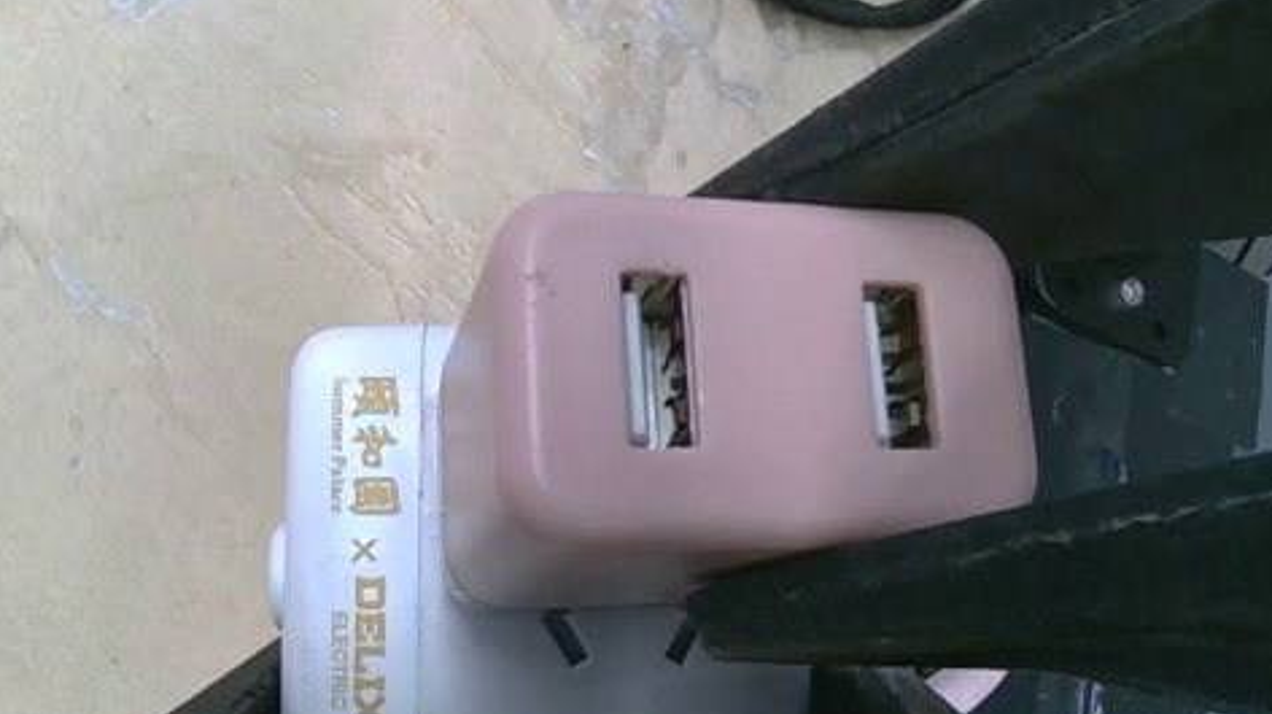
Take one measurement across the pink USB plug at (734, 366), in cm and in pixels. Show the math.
Actual size ≈ 2.6 cm
Edge pixels: (729, 202), (741, 560)
Size in pixels = √((741 - 729)² + (560 - 202)²) = 358 px
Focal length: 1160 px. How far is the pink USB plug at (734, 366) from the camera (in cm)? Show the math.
Distance = focal length × actual size / size in pixels = 1160 × 2.6 / 358 = 8.4 cm
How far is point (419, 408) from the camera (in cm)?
12.4
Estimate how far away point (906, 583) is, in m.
0.079
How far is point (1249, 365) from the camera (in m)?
0.407
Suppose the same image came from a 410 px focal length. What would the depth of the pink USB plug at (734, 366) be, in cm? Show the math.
Distance = focal length × actual size / size in pixels = 410 × 2.6 / 358 = 3.0 cm
